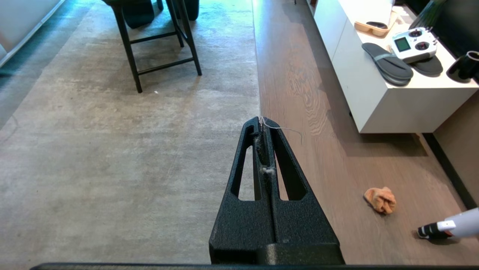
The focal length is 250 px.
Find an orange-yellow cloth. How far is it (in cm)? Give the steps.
Pixel: (378, 196)
Opposite edges: (373, 207), (391, 191)
Span in pixels = √((391 - 373)² + (207 - 191)²) = 24 px
Real span ≈ 10.1 cm
Distance from the camera = focal length · real span / span in pixels = 250 · 10.1 / 24 = 105.2 cm
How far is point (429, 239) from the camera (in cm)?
100.9
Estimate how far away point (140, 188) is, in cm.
112.7
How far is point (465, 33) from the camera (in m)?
1.09
